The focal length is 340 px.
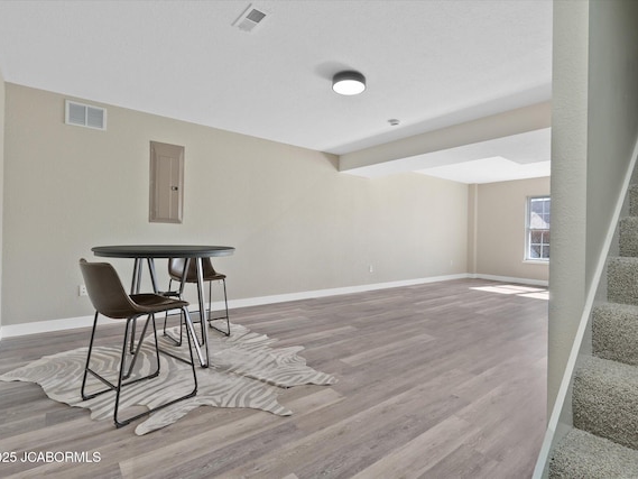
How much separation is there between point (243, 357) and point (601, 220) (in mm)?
2543

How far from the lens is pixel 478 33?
2351mm

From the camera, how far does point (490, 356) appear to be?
2889mm

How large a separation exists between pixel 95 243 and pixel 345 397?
3.30 meters

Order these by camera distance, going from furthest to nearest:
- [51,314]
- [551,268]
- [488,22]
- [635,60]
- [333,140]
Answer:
[333,140] > [51,314] > [488,22] > [635,60] > [551,268]

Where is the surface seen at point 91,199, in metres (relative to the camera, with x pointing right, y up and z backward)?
(-2.50, 0.45, -3.86)

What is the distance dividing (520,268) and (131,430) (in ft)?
26.8

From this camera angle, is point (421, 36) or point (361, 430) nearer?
point (361, 430)

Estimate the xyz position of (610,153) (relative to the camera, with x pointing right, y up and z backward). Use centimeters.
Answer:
(121, 36, -135)

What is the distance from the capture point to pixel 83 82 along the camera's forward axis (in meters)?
3.37

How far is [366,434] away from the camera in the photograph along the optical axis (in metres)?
1.75

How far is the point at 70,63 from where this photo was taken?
301cm

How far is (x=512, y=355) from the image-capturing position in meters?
2.92

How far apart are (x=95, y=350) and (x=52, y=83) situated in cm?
260

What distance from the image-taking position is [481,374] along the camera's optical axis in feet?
8.22

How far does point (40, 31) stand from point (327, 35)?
6.82 ft

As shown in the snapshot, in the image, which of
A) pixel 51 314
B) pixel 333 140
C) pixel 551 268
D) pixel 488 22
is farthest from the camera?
pixel 333 140

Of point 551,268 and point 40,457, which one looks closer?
point 551,268

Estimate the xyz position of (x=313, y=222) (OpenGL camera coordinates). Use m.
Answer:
(-0.08, 0.28, -5.64)

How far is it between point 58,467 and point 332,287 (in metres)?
4.59

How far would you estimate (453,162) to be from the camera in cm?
488

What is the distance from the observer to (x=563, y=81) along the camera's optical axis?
115 centimetres

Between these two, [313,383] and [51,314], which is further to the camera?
[51,314]
